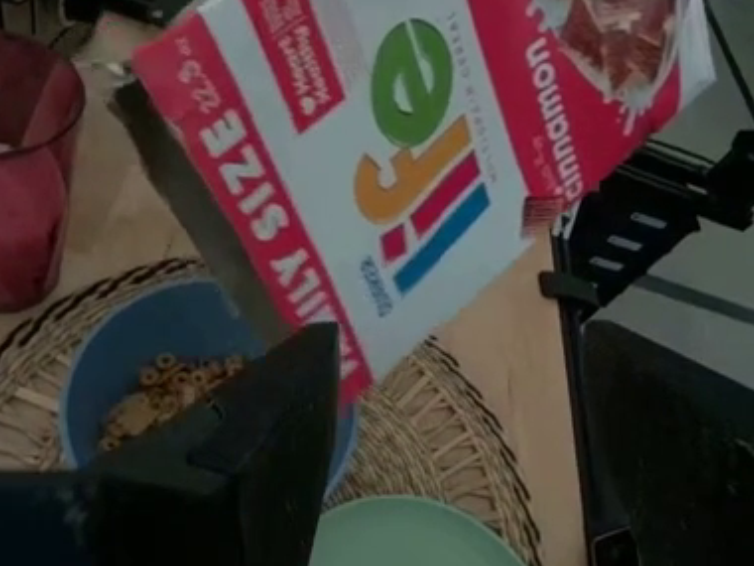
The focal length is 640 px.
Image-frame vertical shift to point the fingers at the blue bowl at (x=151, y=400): Down
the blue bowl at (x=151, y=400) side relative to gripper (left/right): Left
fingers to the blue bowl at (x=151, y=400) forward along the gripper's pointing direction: 0.218 m
